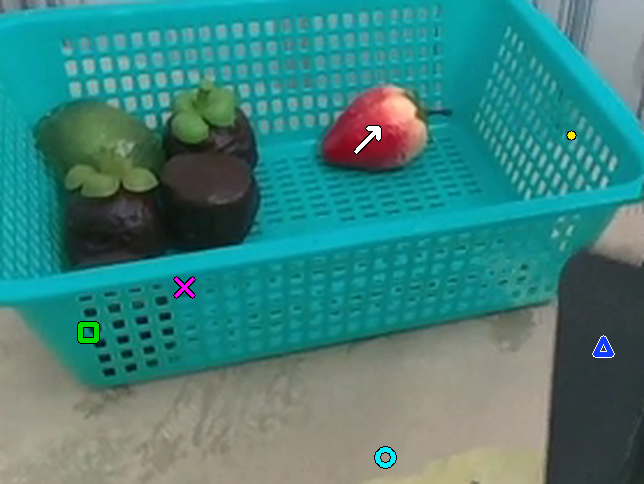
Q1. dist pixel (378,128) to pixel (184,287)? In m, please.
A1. 0.225 m

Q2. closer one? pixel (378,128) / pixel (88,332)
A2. Pixel (88,332)

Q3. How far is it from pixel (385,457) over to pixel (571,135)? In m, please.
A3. 0.226 m

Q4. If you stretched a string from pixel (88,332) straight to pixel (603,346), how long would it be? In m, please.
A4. 0.351 m

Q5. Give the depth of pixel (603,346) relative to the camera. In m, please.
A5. 0.123 m

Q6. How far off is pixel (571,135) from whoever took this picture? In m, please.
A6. 0.536 m

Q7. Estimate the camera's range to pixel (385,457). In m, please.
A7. 0.452 m

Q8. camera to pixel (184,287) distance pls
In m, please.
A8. 0.426 m

